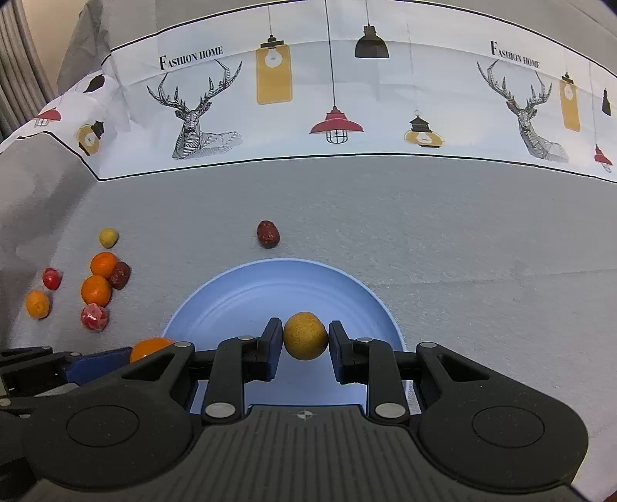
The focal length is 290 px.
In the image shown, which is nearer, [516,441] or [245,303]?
[516,441]

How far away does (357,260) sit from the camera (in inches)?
11.00

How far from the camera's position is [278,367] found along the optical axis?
8.65 inches

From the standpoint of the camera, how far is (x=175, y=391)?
65 millimetres

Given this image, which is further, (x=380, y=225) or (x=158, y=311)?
(x=380, y=225)

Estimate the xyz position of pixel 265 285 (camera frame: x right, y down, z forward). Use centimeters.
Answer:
(-3.6, 2.4, 25.6)

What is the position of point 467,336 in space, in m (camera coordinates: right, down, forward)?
(0.142, 0.068, 0.219)

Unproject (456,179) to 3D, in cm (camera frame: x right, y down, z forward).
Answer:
(20.0, -10.6, 33.8)

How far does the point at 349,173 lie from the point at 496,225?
0.651 ft

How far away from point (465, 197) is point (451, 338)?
0.189 metres

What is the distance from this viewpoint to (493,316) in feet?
0.741

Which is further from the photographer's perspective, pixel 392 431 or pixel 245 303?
pixel 245 303

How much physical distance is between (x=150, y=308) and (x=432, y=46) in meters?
0.564

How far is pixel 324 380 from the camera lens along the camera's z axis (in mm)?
210

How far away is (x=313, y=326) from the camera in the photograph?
0.446 ft

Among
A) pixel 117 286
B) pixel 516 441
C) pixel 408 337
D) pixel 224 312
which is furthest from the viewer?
pixel 117 286

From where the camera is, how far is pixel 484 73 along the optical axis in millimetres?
362

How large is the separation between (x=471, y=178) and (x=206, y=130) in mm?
427

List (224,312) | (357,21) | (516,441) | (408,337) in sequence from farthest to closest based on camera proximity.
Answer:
(357,21) → (224,312) → (408,337) → (516,441)

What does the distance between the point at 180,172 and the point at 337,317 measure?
1.086ft

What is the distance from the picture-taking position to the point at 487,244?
10.82 inches

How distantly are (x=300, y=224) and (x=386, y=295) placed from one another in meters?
0.122

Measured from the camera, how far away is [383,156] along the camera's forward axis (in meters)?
0.376
